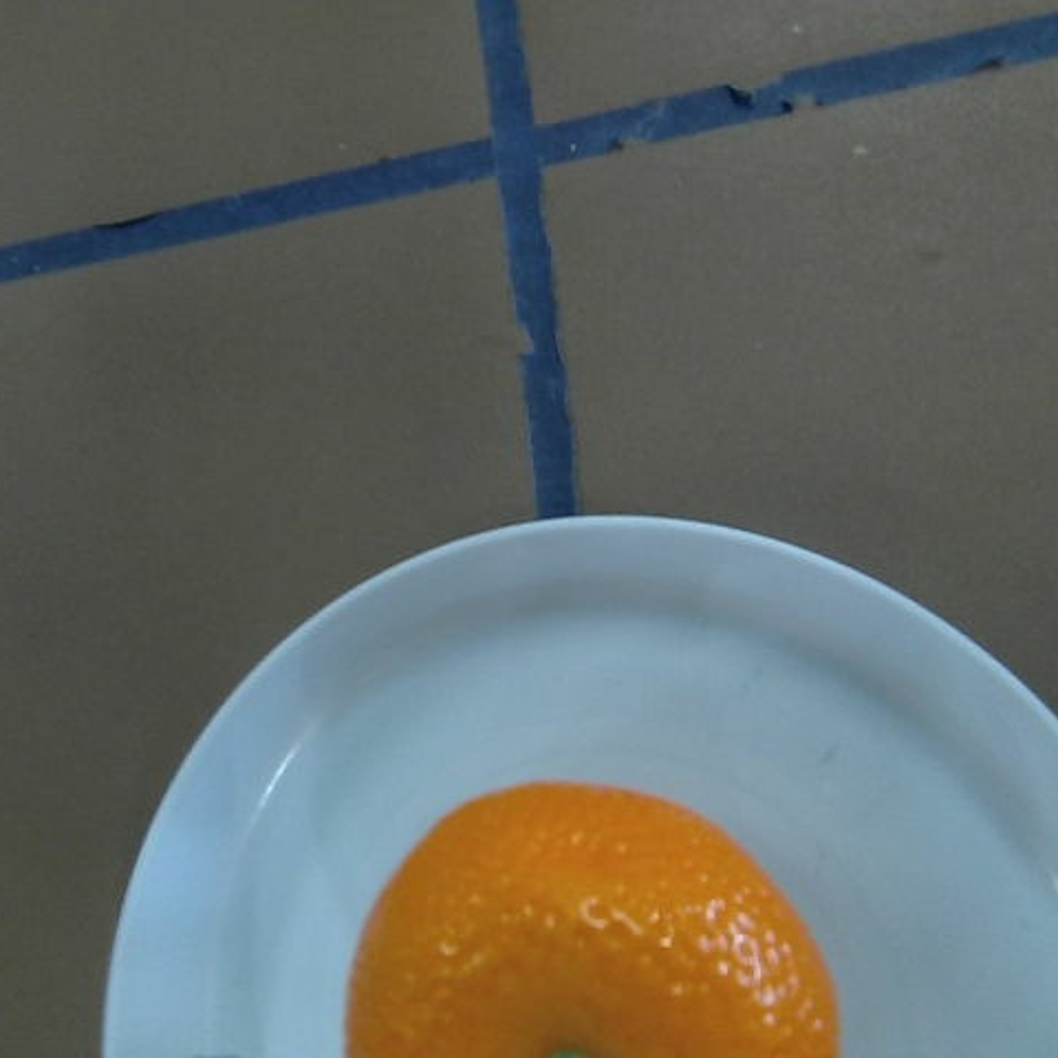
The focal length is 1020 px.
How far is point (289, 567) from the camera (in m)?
0.22
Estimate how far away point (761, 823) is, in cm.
18.8
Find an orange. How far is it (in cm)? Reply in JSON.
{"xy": [567, 915], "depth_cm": 15.8}
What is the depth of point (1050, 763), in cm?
16.8
